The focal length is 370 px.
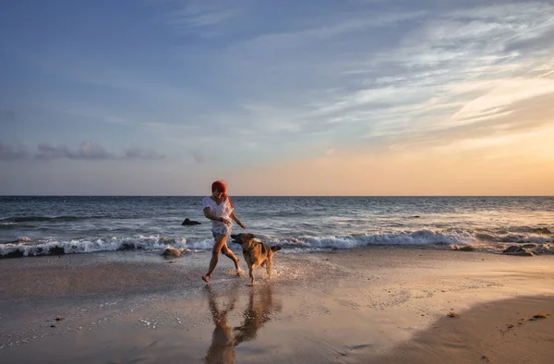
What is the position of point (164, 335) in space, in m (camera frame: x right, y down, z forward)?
(-1.43, 1.96, 4.69)

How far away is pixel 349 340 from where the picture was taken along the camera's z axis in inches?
177

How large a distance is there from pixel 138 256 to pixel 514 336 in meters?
9.90

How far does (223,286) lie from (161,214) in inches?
1122

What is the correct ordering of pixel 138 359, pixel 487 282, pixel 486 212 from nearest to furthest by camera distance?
pixel 138 359 → pixel 487 282 → pixel 486 212

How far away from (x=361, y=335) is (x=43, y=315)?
4.72 meters

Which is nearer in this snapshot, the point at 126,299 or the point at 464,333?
the point at 464,333

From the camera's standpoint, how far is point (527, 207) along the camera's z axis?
171 feet

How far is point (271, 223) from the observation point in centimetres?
2559

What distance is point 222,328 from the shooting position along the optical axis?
4988mm

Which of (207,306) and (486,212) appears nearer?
(207,306)

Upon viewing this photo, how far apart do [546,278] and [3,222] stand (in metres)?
29.7

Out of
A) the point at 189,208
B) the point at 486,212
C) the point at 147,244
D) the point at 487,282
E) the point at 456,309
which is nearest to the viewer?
the point at 456,309

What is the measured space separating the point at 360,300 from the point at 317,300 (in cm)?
74

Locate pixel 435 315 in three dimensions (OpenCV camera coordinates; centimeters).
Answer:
(235, 198, 545)

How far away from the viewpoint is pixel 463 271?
9070 mm

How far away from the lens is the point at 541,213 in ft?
121

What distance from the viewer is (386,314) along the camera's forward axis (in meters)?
5.50

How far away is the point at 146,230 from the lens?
20062 mm

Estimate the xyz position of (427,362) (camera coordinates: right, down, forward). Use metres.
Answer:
(1.62, 1.94, 3.95)

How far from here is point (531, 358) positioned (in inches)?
156

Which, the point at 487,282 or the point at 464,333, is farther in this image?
the point at 487,282

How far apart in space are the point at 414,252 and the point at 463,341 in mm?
8231
